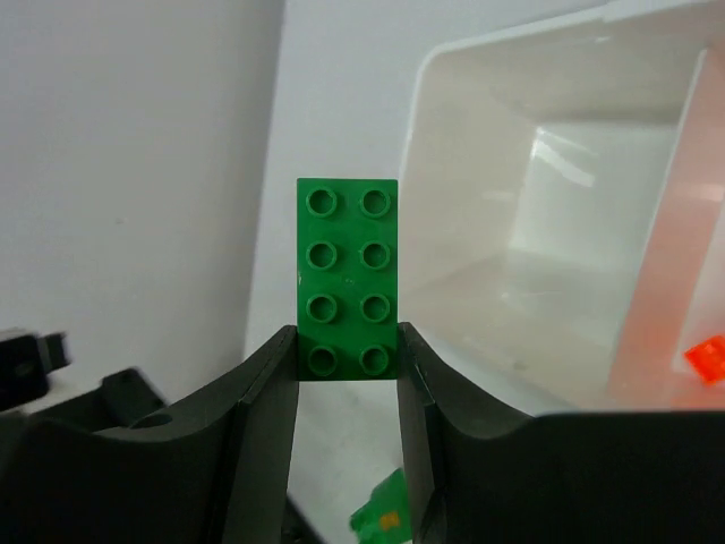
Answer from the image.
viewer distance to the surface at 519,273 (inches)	11
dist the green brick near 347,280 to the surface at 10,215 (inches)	23
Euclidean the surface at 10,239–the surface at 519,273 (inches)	23
